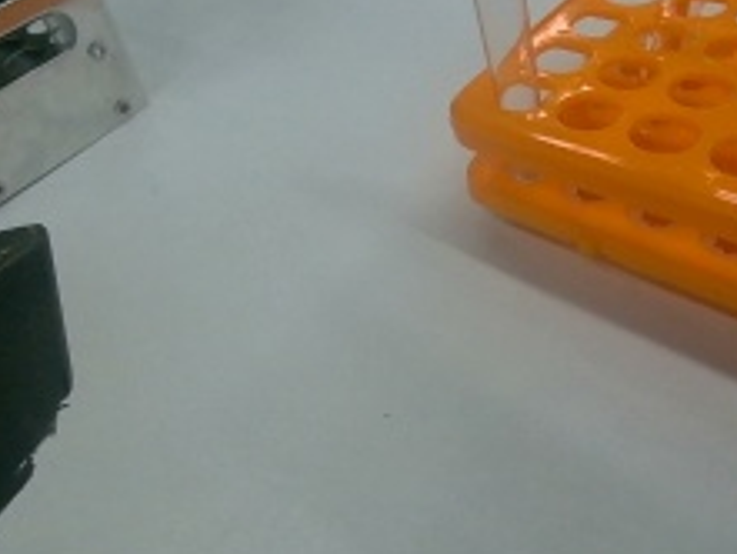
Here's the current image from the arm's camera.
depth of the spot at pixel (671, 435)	18.5 cm
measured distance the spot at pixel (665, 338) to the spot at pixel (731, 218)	4.5 cm
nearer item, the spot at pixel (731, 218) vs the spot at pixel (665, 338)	The spot at pixel (731, 218)
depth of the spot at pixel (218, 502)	20.0 cm
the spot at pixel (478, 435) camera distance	19.8 cm
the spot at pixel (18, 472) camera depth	7.7 cm
